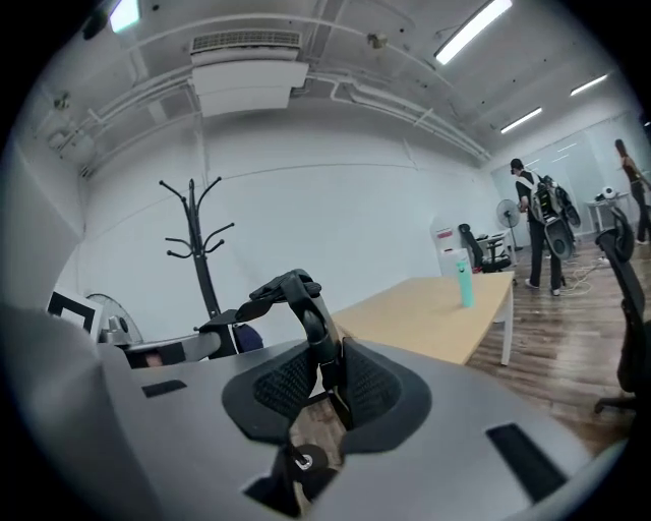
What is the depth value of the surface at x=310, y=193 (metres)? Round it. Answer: 1.5 metres.
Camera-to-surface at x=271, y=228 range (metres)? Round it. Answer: 1.3 metres.
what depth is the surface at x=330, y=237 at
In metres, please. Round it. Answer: 1.5 metres.
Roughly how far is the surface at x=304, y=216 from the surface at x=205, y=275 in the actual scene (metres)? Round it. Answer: 1.0 metres.
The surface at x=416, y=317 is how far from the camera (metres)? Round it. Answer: 0.8 metres.
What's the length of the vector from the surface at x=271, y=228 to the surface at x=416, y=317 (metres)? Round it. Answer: 1.3 metres.
